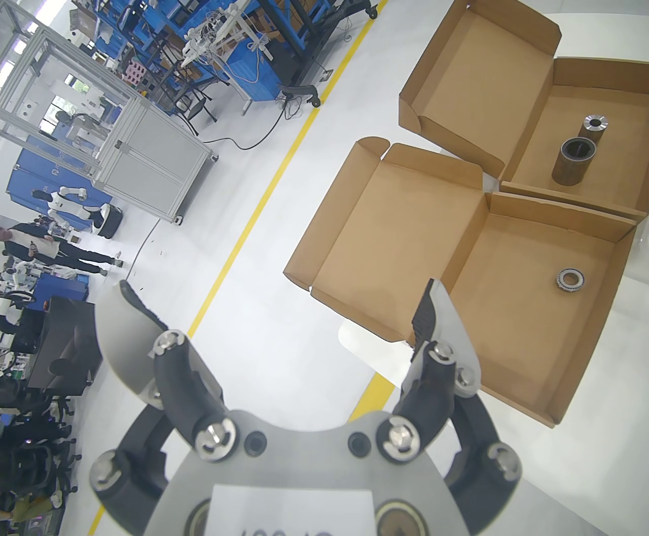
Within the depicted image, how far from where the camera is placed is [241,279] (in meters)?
1.84

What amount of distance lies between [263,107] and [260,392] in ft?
8.50

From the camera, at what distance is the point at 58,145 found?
5.602 feet

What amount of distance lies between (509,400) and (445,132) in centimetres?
41.9

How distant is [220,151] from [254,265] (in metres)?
1.69

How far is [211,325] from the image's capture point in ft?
6.20

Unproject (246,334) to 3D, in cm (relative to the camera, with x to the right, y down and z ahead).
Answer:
(-42.0, 42.7, 164.3)

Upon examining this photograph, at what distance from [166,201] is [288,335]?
2.05m

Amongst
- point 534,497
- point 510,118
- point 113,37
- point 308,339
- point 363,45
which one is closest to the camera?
point 534,497

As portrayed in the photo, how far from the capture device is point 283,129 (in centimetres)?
210.2

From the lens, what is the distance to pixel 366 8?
1.87m

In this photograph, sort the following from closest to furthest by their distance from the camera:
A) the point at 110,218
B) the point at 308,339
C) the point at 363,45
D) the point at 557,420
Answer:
1. the point at 557,420
2. the point at 308,339
3. the point at 363,45
4. the point at 110,218

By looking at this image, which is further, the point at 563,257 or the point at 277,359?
the point at 277,359

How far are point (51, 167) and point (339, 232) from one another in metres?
4.96

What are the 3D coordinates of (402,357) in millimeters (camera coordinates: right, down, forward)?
(180, 163, 454)

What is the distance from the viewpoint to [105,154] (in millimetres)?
1965

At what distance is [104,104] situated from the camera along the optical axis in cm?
202.2

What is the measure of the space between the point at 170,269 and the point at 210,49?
6.534 feet

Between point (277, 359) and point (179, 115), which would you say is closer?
point (277, 359)

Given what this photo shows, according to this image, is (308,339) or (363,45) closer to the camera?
(308,339)

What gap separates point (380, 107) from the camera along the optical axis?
5.031 ft

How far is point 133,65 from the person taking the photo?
2.83 metres

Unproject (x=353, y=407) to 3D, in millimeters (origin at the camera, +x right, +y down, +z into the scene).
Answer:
(206, 619, 1089)
